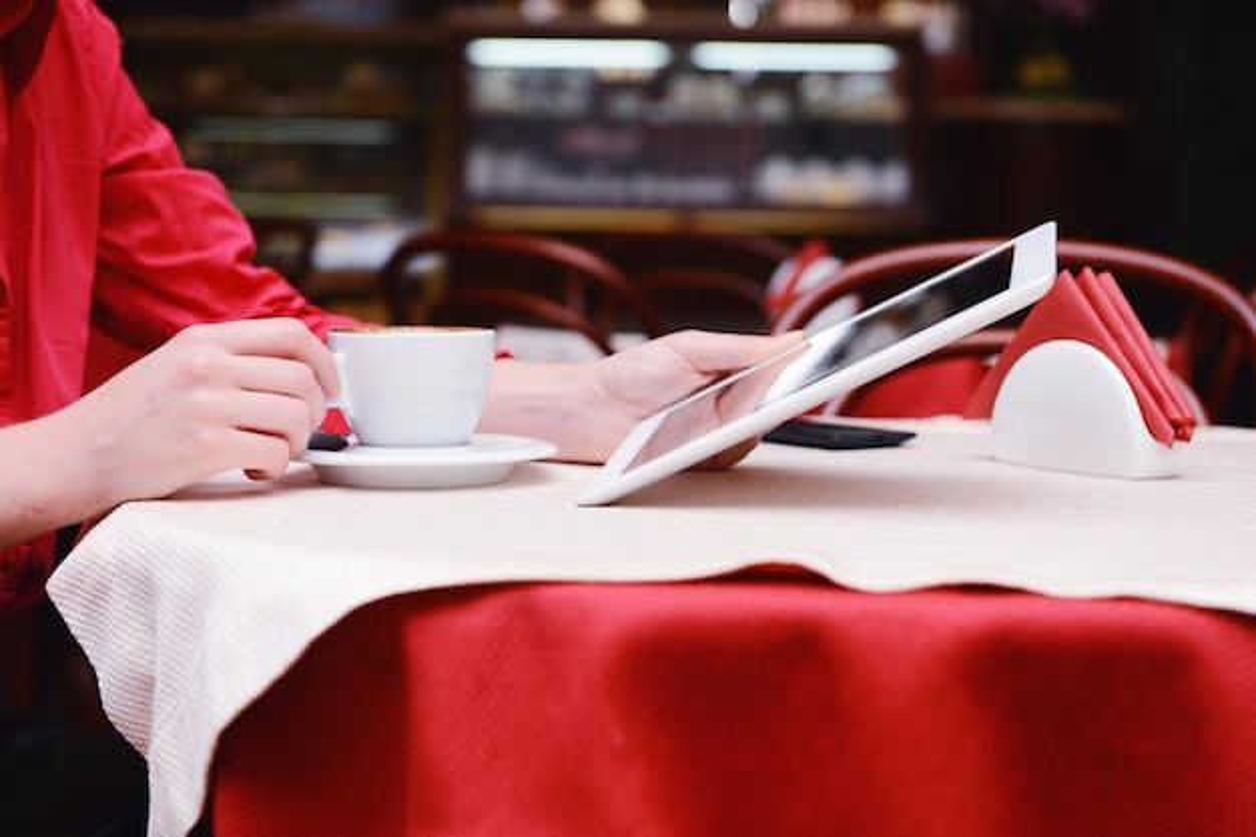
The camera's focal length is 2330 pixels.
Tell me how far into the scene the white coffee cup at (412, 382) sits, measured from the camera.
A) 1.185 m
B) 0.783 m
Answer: A
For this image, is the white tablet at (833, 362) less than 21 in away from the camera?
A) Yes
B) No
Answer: B
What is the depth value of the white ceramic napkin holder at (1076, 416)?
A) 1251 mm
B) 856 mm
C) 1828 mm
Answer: A
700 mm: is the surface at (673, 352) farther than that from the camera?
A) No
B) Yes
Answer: B
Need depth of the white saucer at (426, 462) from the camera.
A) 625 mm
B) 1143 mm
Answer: B
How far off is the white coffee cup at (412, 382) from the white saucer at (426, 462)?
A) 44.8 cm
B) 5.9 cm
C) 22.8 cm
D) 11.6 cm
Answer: B
